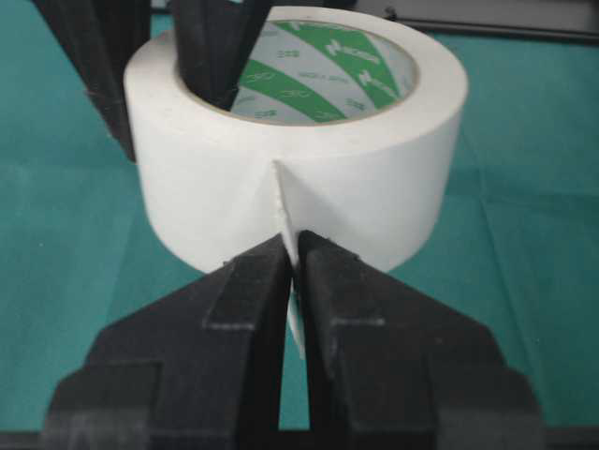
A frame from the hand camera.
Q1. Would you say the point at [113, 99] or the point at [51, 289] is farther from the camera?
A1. The point at [51, 289]

